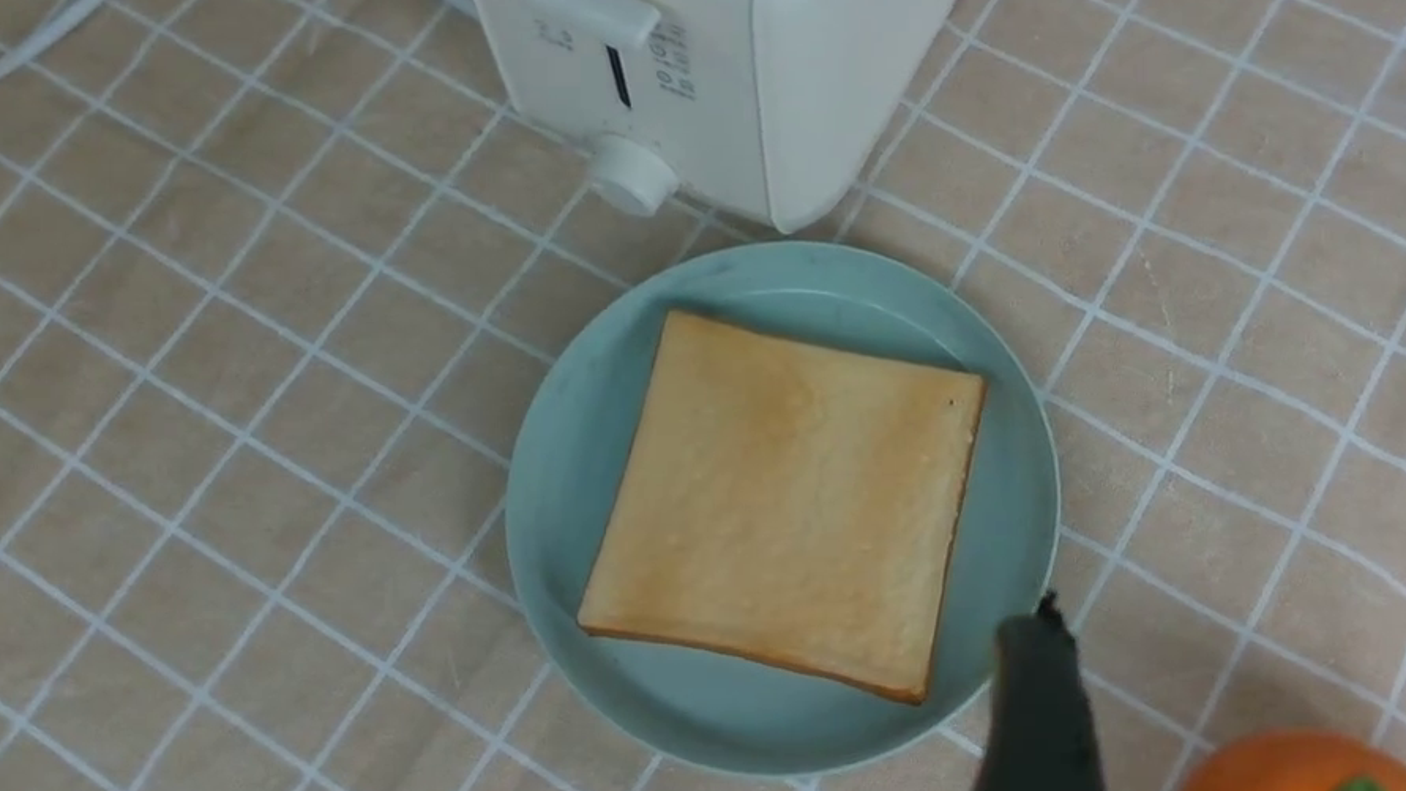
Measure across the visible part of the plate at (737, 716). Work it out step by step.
Physical span: about 19.0 cm
Edges: (635, 738), (924, 277)
Apparent span = sqrt((924 - 635)^2 + (738 - 277)^2) = 544 px
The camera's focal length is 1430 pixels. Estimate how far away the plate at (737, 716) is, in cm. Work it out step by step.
Distance = focal length * physical span / apparent span = 1430 * 19.0 / 544 = 49.9 cm
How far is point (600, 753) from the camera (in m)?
0.480
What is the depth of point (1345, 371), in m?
0.514
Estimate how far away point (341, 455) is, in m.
0.528
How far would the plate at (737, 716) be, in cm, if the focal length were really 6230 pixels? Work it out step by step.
Distance = focal length * physical span / apparent span = 6230 * 19.0 / 544 = 217.6 cm
